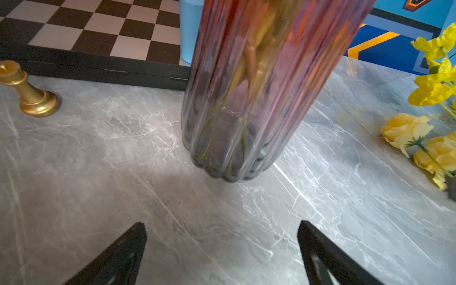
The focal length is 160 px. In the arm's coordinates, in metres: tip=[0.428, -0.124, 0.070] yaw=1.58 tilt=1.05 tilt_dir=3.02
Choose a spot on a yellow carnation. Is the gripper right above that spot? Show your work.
Yellow carnation: pixel (406, 127)
Where the gripper would land: (209, 235)
Offset right in the image ~ 0.252 m
Offset up in the image ~ 0.119 m
Image right, in the arm's axes = (cos(yaw), sin(yaw)) = (cos(1.58), sin(1.58)) = (-0.009, 1.000)
Image up, in the arm's axes = (-sin(yaw), cos(yaw)) = (-1.000, -0.009)
Move = offset right * image right + offset up * image up = 0.252 * (-0.009, 1.000) + 0.119 * (-1.000, -0.009) = (-0.121, 0.251) m
Goal = tip + move = (0.428, -0.124) + (-0.121, 0.251) = (0.307, 0.127) m
Length of the move = sqrt((-0.121)**2 + 0.251**2) = 0.279 m
Lined up (within 0.02 m)? 0.279 >= 0.02, so no
